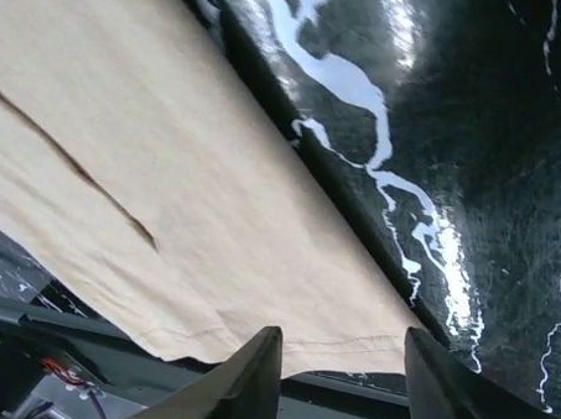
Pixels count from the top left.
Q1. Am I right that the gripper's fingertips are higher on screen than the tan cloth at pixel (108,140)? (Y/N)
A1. N

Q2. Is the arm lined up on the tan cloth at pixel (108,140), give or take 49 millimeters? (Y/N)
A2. N

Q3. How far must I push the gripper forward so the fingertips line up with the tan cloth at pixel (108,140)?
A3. 7.3 centimeters

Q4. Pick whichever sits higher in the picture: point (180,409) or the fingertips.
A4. the fingertips

